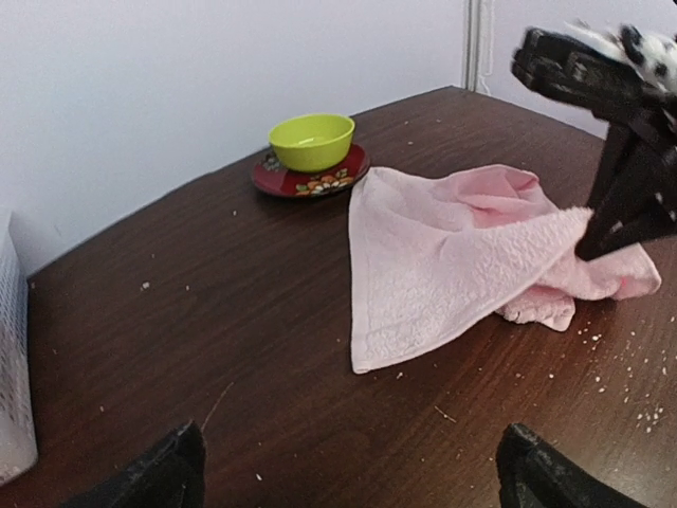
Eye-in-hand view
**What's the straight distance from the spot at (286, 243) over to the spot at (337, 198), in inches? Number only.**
3.7

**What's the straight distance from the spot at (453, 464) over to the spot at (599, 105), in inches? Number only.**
8.3

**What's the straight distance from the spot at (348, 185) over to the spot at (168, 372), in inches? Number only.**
11.0

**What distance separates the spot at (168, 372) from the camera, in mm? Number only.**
259

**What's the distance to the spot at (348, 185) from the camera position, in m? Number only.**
0.411

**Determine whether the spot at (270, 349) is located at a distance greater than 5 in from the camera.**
yes

